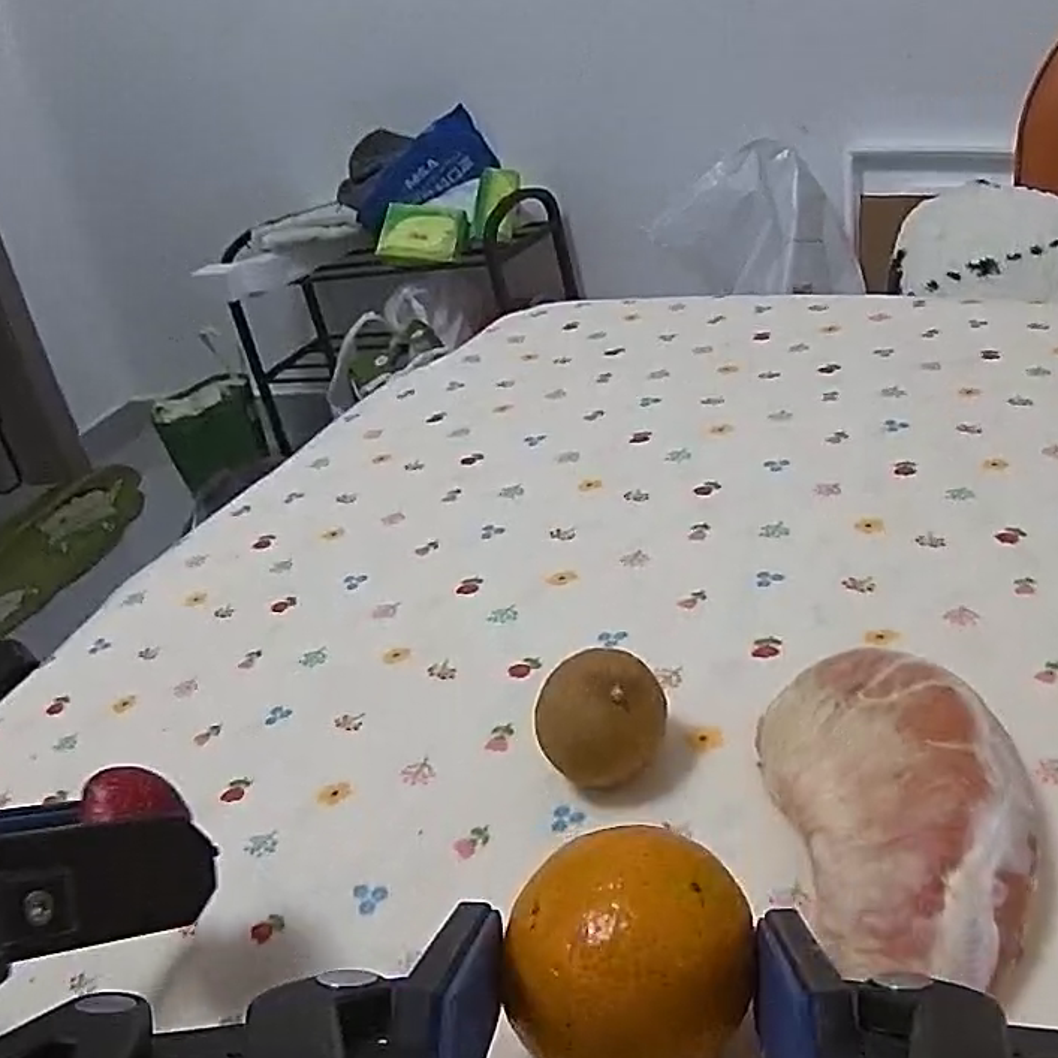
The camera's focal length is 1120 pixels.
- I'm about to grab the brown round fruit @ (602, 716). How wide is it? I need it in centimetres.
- 2.7 centimetres
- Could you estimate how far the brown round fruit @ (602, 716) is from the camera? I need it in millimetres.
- 214 millimetres
